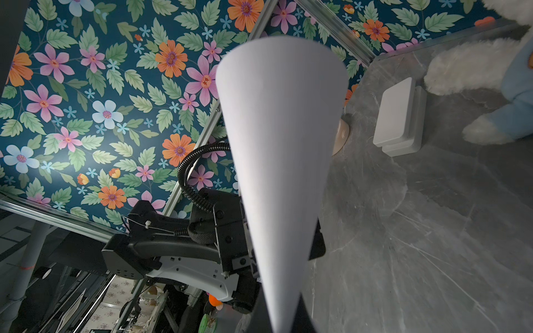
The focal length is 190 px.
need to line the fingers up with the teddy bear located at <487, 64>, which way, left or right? My answer: right.
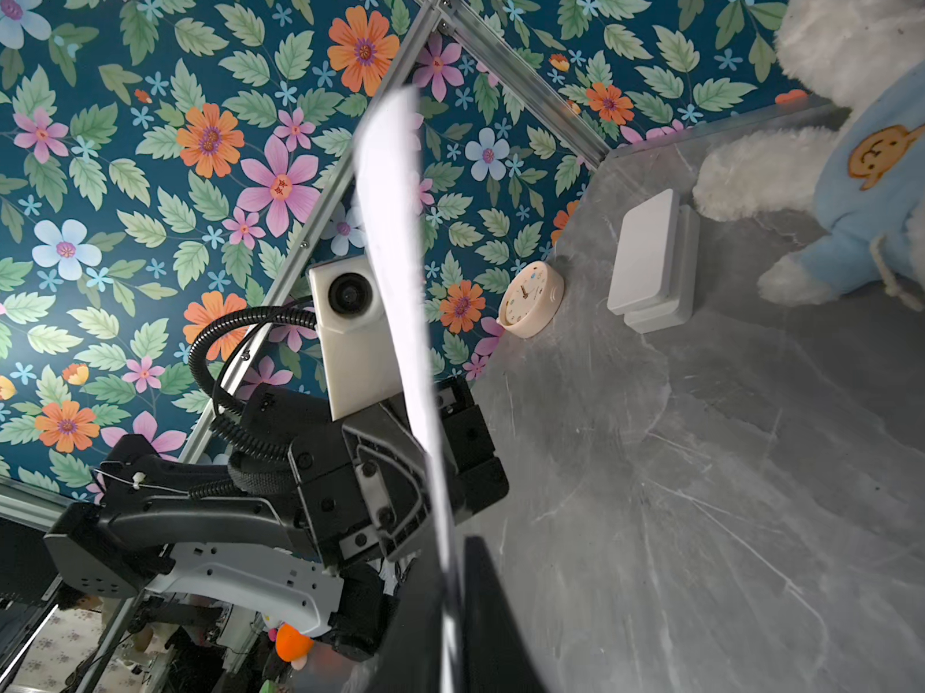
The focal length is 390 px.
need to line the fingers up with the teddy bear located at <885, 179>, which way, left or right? My answer: right.
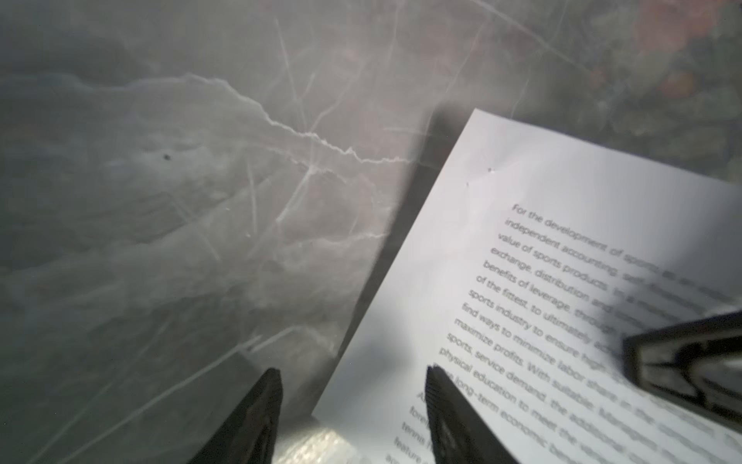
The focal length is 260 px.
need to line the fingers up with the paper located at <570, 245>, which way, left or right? My answer: right.
